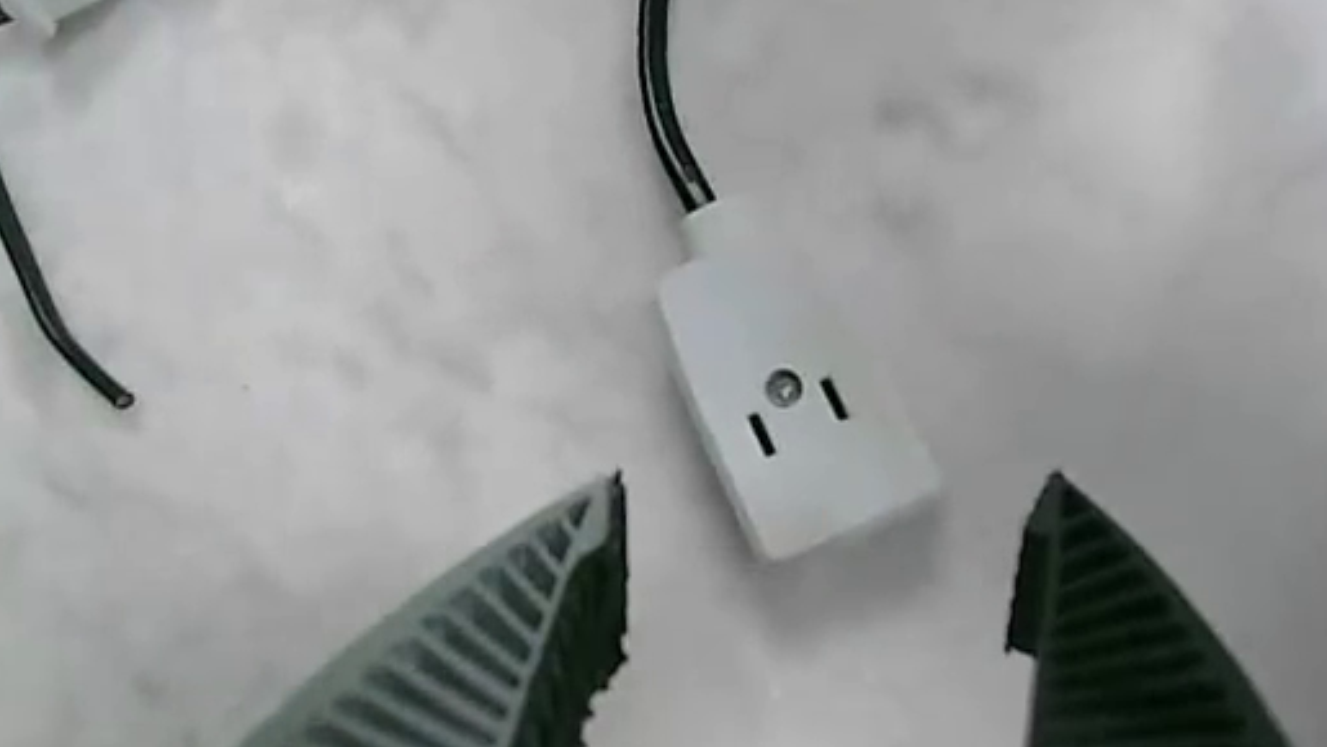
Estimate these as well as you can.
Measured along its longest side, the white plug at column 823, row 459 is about 0.059 m.
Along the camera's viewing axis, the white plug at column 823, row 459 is 0.181 m out.
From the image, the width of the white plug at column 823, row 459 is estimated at 0.028 m.
